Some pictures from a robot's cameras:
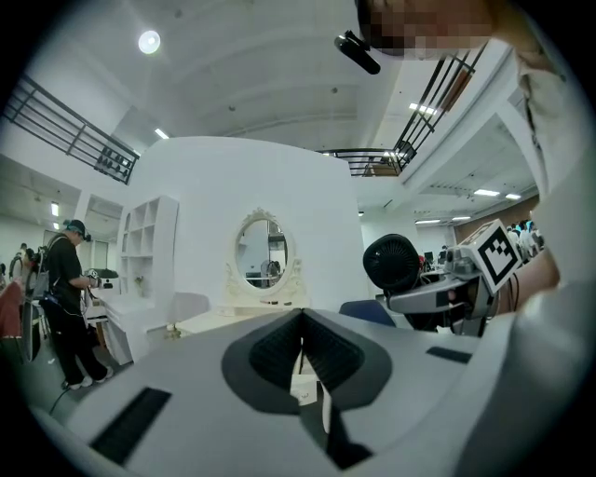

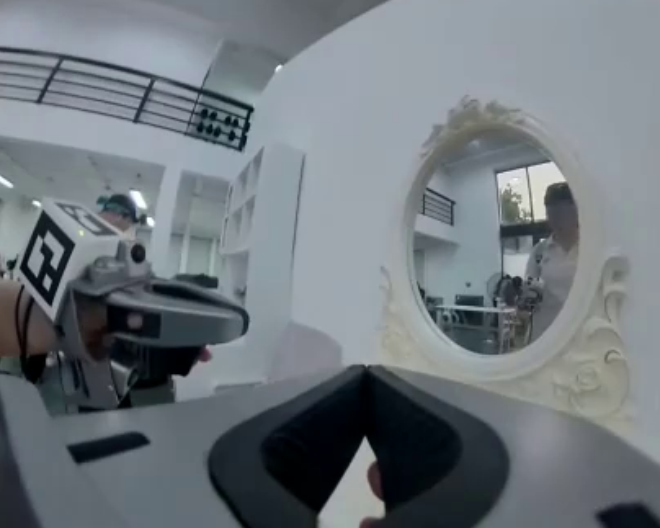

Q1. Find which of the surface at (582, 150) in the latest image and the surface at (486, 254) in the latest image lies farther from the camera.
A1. The surface at (486, 254) in the latest image

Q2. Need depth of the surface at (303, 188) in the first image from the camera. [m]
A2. 1.2 m

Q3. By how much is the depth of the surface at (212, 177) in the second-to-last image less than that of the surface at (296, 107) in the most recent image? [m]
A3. 0.4 m

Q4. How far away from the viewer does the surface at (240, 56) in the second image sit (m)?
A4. 3.5 m

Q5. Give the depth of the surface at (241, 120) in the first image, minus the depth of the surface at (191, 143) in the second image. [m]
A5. 0.6 m

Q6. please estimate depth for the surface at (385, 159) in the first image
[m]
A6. 2.8 m

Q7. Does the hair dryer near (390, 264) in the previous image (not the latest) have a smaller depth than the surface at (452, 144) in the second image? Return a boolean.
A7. True

